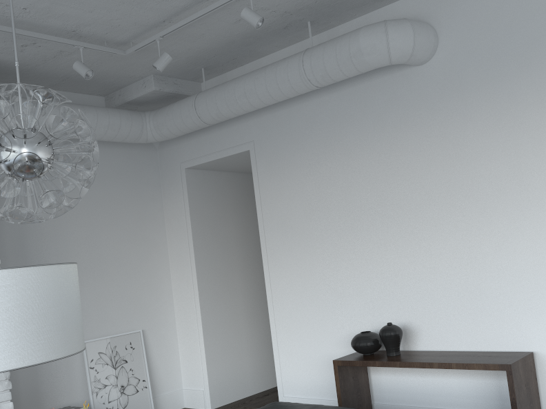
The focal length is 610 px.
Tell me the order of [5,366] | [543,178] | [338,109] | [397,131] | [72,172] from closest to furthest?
[5,366] → [72,172] → [543,178] → [397,131] → [338,109]

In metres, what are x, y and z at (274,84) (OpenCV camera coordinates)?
(0.02, -0.95, 4.85)

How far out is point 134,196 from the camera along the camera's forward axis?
6.29 m

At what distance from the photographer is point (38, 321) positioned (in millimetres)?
1272

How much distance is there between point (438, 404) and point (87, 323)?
10.6 feet

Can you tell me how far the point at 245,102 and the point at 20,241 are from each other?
2.28m

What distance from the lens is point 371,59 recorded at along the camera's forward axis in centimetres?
430

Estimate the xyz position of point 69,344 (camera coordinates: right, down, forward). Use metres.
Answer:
(-0.44, 0.30, 1.34)

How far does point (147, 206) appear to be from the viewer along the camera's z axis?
6.38m

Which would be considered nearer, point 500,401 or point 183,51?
point 500,401

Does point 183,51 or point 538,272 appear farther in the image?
point 183,51

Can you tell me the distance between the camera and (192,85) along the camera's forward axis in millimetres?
6013

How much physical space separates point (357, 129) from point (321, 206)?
2.36 feet

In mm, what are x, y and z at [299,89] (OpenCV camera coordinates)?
(209, -900, 4783)

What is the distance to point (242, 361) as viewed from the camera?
6.48 meters

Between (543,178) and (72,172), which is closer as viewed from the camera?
(72,172)

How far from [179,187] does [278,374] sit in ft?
7.10

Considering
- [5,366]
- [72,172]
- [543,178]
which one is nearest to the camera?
[5,366]

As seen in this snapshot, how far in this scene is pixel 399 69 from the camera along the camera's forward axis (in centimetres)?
457

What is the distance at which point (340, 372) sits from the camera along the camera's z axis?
177 inches

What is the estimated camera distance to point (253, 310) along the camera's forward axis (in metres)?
6.70

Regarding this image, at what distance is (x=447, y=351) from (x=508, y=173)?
1.32 meters

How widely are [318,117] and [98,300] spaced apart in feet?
8.85
